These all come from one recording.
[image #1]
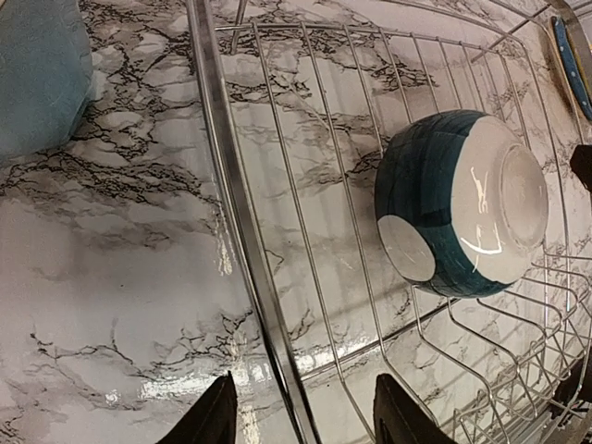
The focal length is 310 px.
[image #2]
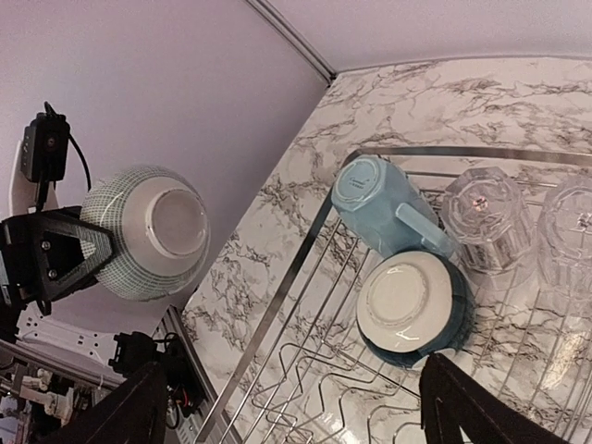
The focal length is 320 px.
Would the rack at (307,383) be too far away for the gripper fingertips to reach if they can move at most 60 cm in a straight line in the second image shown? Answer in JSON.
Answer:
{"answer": false}
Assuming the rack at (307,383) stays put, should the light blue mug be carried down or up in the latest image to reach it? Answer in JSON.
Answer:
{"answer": "down"}
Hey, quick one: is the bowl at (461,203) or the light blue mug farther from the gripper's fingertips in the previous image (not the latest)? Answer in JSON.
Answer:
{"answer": "light blue mug"}
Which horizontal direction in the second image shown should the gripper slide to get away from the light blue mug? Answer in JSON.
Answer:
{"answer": "left"}
